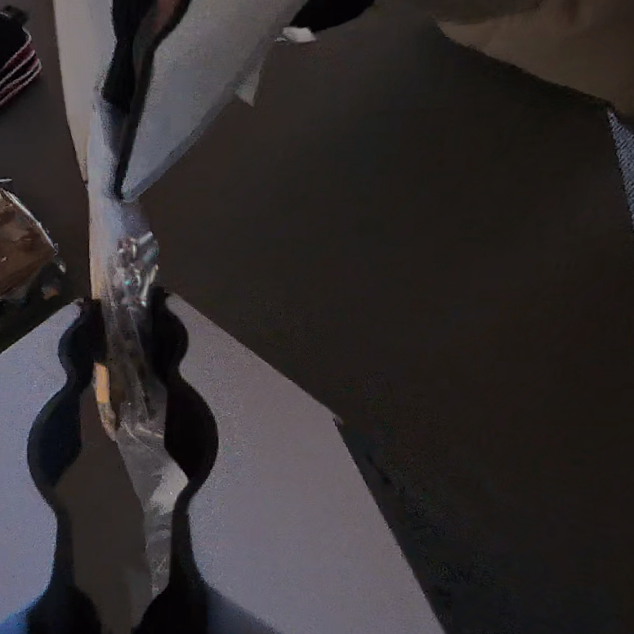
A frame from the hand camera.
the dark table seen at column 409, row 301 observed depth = 0.26 meters
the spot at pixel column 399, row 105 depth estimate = 0.31 meters
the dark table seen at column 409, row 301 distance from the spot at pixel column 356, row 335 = 0.02 meters
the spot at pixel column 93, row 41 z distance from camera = 0.13 meters
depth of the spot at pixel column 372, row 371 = 0.24 meters
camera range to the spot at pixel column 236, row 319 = 0.25 meters
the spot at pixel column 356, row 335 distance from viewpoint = 0.25 meters
